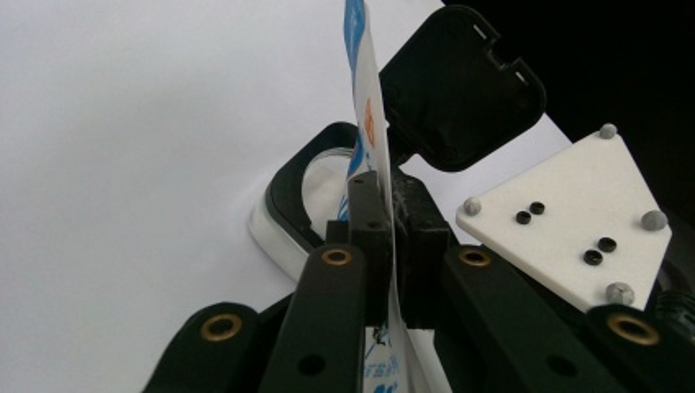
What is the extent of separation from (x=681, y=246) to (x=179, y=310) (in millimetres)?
478

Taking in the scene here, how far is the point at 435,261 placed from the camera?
3.32 inches

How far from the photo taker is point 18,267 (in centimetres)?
19.3

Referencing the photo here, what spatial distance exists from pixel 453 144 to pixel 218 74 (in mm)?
187

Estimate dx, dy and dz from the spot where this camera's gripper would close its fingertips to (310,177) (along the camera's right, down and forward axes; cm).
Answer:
(-3.9, -1.7, 16.9)

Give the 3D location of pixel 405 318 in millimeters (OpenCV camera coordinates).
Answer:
(14, 30, 89)

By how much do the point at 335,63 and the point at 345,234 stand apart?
0.873ft

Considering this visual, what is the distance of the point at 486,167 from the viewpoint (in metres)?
0.363

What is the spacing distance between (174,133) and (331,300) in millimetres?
228

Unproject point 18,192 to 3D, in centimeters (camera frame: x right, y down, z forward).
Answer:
(-18.8, -0.3, 20.2)

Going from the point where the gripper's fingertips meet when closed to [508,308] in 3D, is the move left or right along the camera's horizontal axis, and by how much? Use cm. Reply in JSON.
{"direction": "right", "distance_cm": 1.7}

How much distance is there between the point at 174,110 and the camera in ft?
0.827

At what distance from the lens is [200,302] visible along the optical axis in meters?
0.223

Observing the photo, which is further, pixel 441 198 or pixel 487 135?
pixel 441 198

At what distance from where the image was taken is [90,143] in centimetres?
22.4

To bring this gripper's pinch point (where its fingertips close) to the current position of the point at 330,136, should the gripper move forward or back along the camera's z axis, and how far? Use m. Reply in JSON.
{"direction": "forward", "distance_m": 0.091}

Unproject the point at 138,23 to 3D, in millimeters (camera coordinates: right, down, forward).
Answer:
(-154, -128, 260)

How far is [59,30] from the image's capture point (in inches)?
9.32

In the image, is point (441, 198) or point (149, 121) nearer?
point (149, 121)

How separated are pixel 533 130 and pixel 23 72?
0.460m

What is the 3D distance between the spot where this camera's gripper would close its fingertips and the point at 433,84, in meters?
0.103

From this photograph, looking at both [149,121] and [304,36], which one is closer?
[149,121]

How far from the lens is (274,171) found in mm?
270

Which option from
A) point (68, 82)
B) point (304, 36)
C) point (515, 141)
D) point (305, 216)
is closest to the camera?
point (305, 216)

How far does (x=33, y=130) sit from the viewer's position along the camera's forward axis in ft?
0.702

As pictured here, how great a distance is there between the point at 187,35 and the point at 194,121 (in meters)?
0.074

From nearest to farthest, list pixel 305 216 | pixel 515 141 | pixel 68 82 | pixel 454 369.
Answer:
pixel 454 369, pixel 305 216, pixel 68 82, pixel 515 141
